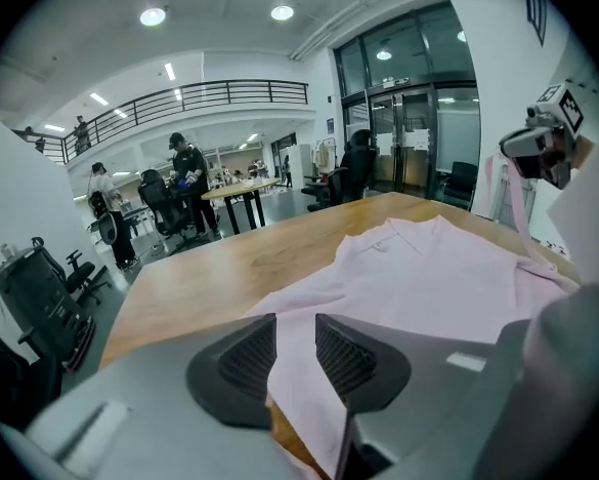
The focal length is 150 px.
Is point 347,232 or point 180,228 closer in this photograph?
point 347,232

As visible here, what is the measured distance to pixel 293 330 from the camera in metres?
0.15

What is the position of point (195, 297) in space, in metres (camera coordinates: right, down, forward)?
(-0.170, 0.095, 0.214)

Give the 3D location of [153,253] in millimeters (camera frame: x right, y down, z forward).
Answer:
(-2586, 247, 2091)

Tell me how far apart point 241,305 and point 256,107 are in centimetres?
522.6

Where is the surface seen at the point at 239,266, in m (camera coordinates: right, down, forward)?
(-0.116, 0.051, 0.283)

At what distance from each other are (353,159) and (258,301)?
1292mm

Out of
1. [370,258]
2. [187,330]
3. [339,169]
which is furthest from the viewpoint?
[339,169]

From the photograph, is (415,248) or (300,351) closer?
(300,351)

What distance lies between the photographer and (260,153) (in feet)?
18.83

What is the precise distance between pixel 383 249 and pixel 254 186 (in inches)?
60.05

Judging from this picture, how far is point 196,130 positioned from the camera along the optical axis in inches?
132.18

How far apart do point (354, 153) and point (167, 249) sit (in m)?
3.03

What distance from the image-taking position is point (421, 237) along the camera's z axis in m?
0.29

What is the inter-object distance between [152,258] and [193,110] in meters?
3.76

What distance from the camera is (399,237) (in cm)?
30.3

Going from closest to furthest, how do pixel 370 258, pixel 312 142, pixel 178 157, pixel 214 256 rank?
pixel 370 258 → pixel 214 256 → pixel 178 157 → pixel 312 142

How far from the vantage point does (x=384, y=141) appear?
322.9cm

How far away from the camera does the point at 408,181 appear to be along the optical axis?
124.23 inches

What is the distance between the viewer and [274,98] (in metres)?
3.79

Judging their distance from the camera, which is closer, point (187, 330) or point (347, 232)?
point (187, 330)

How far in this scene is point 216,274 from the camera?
265mm

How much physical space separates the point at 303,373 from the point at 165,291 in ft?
0.92
